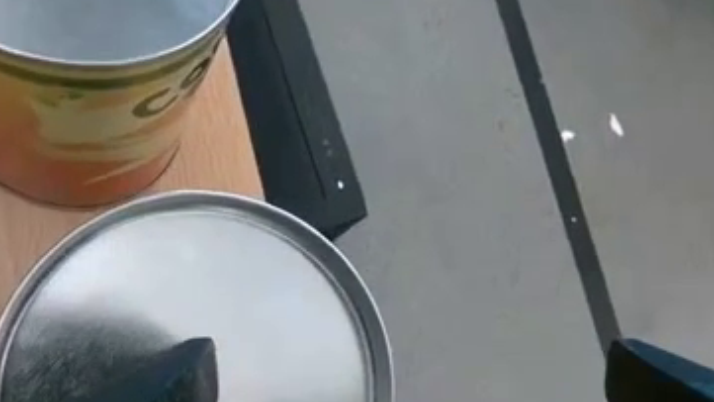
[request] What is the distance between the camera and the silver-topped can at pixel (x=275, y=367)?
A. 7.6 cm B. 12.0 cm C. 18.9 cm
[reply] B
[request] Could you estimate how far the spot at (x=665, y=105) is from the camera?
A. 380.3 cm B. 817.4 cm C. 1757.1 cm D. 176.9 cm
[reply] D
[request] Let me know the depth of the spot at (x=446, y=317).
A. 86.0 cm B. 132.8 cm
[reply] B
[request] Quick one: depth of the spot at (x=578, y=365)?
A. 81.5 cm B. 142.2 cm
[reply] B
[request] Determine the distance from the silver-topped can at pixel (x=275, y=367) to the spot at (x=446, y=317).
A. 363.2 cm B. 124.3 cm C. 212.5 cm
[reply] B
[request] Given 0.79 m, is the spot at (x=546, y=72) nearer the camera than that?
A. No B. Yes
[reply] A
